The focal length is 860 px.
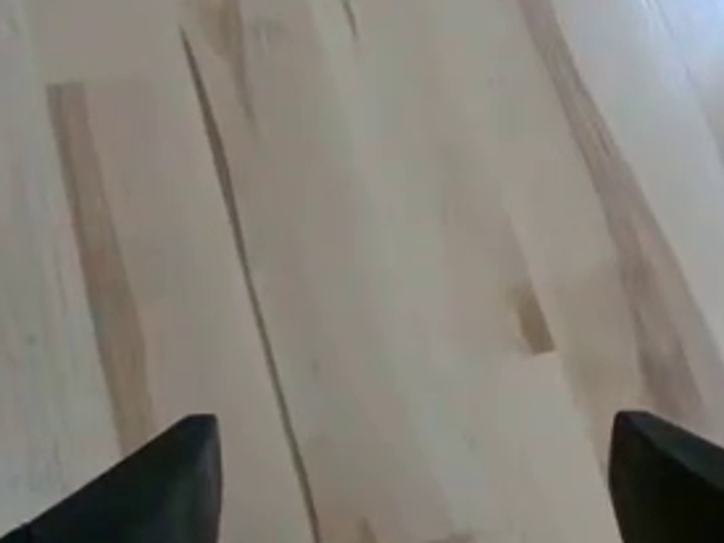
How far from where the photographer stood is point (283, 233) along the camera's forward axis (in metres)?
0.257

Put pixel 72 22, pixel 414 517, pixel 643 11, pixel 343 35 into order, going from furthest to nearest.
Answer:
pixel 643 11 → pixel 343 35 → pixel 72 22 → pixel 414 517

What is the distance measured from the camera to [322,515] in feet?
0.753

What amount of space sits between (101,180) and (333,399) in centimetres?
9.1

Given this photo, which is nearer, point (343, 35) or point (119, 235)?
point (119, 235)

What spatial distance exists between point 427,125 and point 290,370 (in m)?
0.095

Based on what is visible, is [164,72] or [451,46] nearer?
[164,72]

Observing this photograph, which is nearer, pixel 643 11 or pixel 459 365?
pixel 459 365

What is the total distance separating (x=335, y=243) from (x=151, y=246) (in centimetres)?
5.4

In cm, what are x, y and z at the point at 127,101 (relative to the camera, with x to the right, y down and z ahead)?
(-7.0, -5.1, 26.0)

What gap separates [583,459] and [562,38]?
0.489 feet

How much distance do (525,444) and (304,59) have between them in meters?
0.139

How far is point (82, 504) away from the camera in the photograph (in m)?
0.078

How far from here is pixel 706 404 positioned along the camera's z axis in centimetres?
27.1

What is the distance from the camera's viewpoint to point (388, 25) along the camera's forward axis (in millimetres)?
293

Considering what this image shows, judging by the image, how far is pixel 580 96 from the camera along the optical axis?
0.302 m

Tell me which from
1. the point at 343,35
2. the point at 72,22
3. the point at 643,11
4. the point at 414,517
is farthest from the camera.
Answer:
the point at 643,11

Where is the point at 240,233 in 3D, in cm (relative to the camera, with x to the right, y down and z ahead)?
(-3.6, -1.1, 25.3)

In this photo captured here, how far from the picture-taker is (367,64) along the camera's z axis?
28.5 cm

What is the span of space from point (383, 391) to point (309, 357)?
0.023 meters

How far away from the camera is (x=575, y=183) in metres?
0.289

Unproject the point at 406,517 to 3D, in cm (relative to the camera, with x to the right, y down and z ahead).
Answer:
(1.2, 6.8, 23.5)

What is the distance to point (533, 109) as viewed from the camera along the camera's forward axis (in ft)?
0.968
